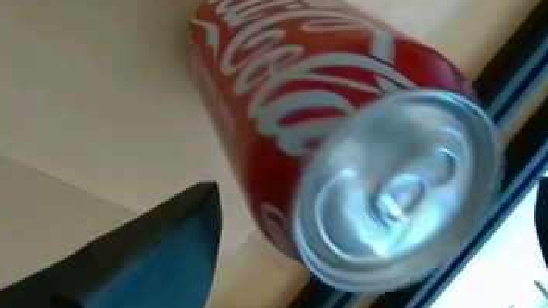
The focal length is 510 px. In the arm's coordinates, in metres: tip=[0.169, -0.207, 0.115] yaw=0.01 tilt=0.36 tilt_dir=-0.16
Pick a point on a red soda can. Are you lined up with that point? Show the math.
Red soda can: pixel (336, 173)
Going straight down, the gripper lands at: (373, 199)
Error right in the image ~ -0.009 m
Error up in the image ~ 0.008 m
Image right, in the arm's axes = (cos(yaw), sin(yaw)) = (cos(0.01), sin(0.01)) = (1.000, 0.010)
Image up, in the arm's axes = (-sin(yaw), cos(yaw)) = (-0.010, 1.000)
Move = error right * image right + error up * image up = -0.009 * (1.000, 0.010) + 0.008 * (-0.010, 1.000) = (-0.009, 0.008) m
Goal = tip + move = (0.169, -0.207) + (-0.009, 0.008) = (0.160, -0.199) m
Length of the move = sqrt((-0.009)**2 + 0.008**2) = 0.012 m
Lined up (within 0.02 m)? 0.012 < 0.02, so yes
